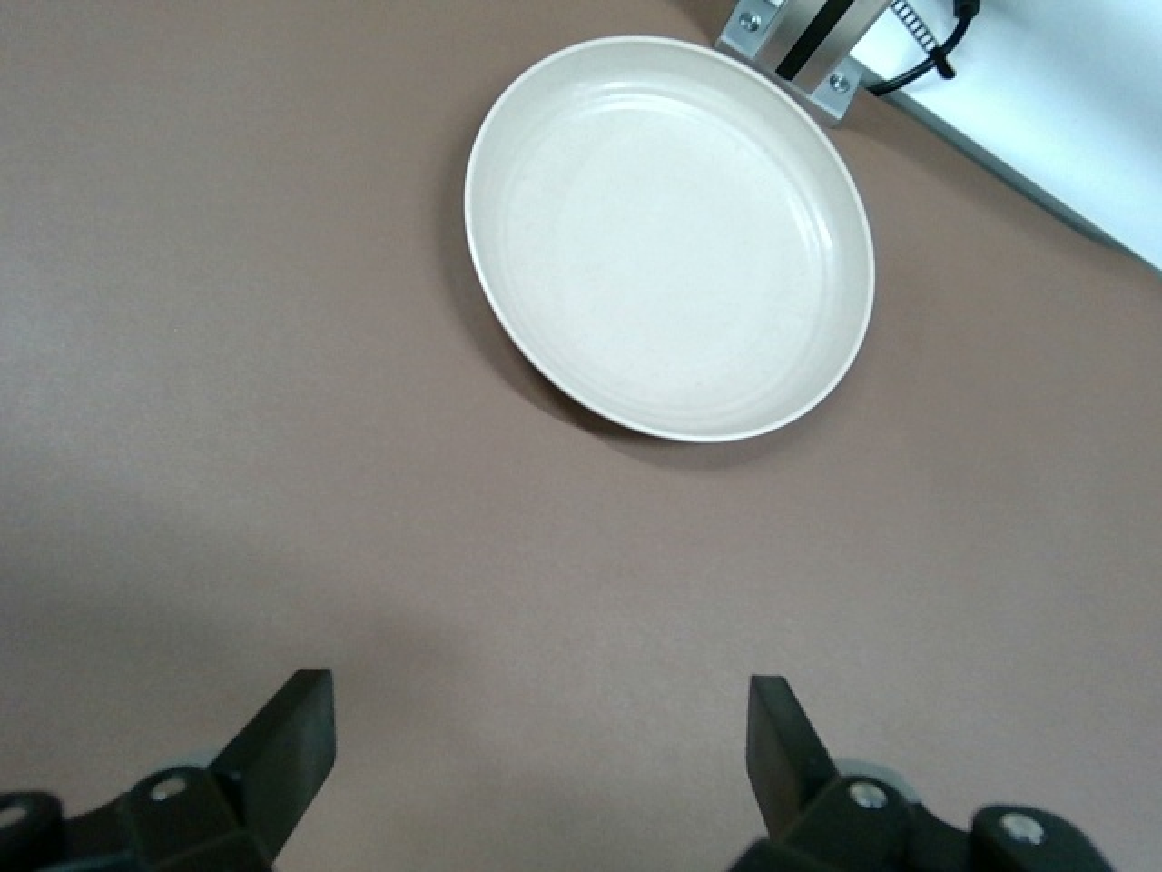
Does the metal bracket lie within pixel columns width / 2 to width?

yes

If the image were mirrored left to right before planning, on which side, right or left, would the metal bracket appear?

left

